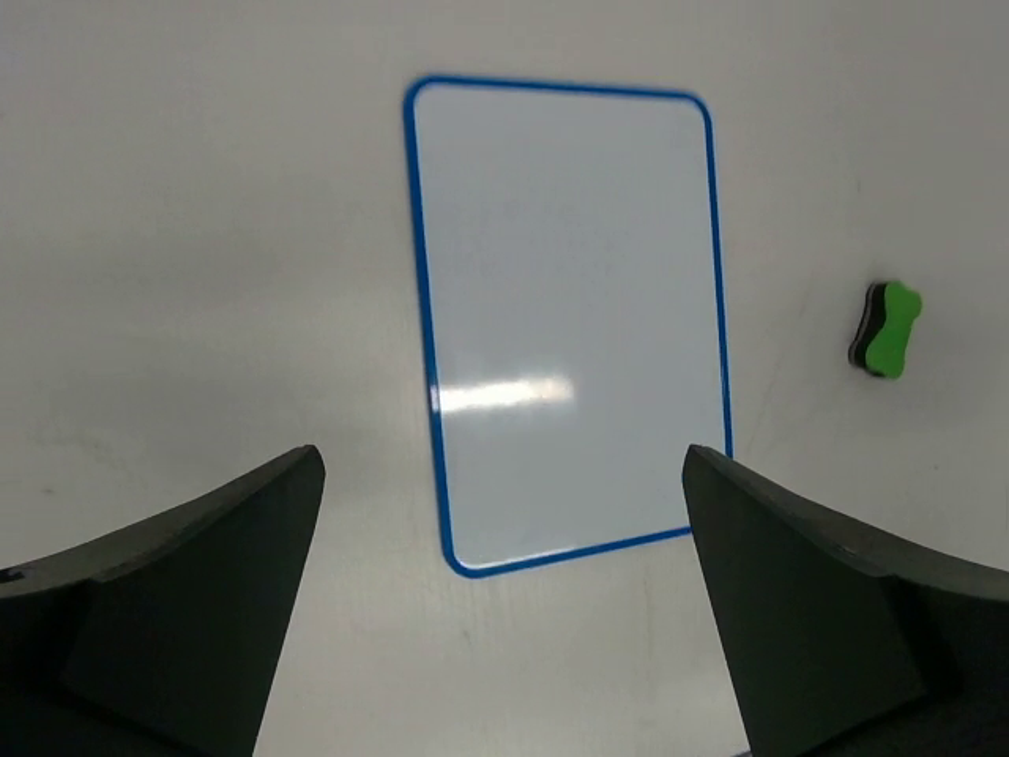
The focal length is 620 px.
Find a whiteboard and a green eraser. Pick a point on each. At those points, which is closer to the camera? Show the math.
Whiteboard: at (565, 216), depth ≈ 40.3 cm
Green eraser: at (877, 350), depth ≈ 47.2 cm
Depths: 40.3 < 47.2
Answer: whiteboard
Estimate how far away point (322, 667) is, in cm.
35.3
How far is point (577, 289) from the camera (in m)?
0.404
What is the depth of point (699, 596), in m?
0.432
